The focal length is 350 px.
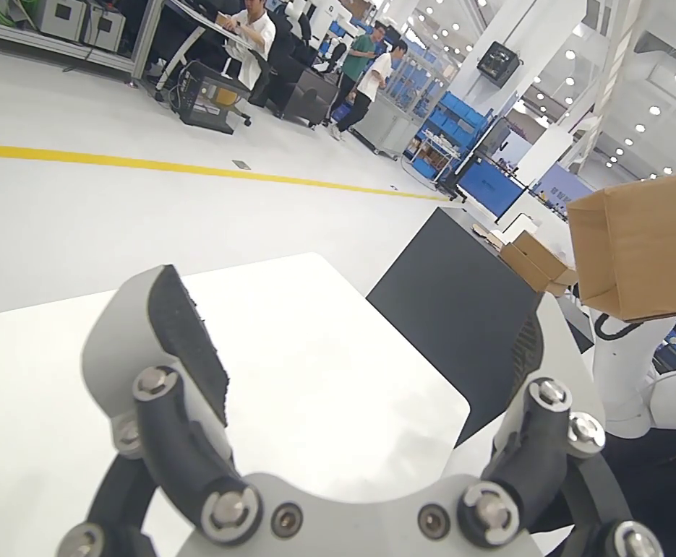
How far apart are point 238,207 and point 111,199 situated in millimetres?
755

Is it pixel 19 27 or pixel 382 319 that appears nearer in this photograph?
pixel 382 319

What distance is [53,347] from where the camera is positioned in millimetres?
463

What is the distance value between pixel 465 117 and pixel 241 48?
385.0 centimetres

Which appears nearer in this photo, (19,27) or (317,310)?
(317,310)

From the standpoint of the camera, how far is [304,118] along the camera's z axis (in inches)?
181.21

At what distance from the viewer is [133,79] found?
2883mm

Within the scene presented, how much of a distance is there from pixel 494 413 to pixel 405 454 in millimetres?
880

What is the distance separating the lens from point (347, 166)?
4467mm

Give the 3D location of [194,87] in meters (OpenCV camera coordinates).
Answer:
(-1.114, -1.483, 2.712)

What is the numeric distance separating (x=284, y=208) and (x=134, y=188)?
3.408ft

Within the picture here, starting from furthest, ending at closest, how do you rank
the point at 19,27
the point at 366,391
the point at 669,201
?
the point at 19,27 > the point at 366,391 > the point at 669,201

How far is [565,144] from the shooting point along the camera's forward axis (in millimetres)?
5524

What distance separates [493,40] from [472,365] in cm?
497.3

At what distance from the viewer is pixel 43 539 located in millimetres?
322

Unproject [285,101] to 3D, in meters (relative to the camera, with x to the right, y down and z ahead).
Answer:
(-0.650, -2.180, 4.266)

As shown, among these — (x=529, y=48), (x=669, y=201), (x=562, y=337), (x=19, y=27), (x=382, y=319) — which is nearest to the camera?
(x=562, y=337)

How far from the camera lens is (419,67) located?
5390 millimetres

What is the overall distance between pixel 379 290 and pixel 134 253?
3.572ft

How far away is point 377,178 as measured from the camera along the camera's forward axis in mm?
4890

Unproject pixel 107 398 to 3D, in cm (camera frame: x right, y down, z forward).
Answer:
(-5.1, 2.7, 7.8)

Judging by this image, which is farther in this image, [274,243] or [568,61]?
[568,61]

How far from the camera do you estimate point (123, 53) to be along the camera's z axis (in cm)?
273.8
